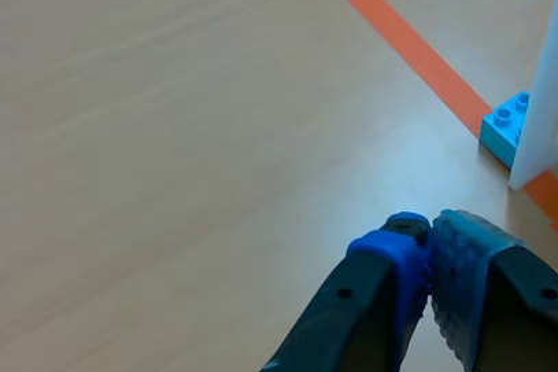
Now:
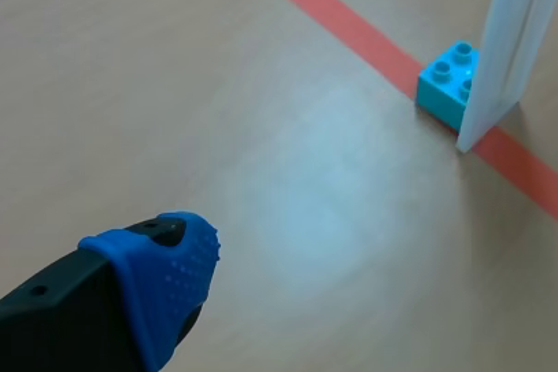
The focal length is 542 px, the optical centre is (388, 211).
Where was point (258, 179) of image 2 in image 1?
[334, 189]
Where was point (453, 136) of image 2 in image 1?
[507, 174]
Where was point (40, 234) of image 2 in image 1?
[161, 209]
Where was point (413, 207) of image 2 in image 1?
hidden
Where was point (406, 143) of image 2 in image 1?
[465, 175]
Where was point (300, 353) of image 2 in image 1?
hidden
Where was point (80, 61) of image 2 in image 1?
[212, 77]
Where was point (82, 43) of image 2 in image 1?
[216, 63]
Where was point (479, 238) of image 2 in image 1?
hidden
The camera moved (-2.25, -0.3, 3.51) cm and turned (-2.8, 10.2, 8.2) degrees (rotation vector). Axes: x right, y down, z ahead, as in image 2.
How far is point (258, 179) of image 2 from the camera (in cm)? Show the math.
In image 1: (334, 189)
Lens distortion: small
Corrected for the turn = (334, 189) rotated by (2.8, -10.2, -8.2) degrees = (229, 177)
Disparity in x = 229 − 258 = -29 px
Pixels from centre = 229 − 388 = -159 px
Depth = (focal length × move right − pixels from centre × move ahead) / disparity = (542 × (-2.25) − (-159) × 3.51) / (-29) = (-1219.5 − (-558.09)) / (-29) = -661.41 / (-29) = 22.8 cm
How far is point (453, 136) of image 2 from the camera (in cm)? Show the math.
In image 1: (507, 174)
Lens distortion: small
Corrected for the turn = (507, 174) rotated by (2.8, -10.2, -8.2) degrees = (401, 139)
Disparity in x = 401 − 453 = -52 px
Pixels from centre = 401 − 388 = 13 px
Depth = (focal length × move right − pixels from centre × move ahead) / disparity = (542 × (-2.25) − 13 × 3.51) / (-52) = (-1219.5 − 45.63) / (-52) = -1265.13 / (-52) = 24.3 cm
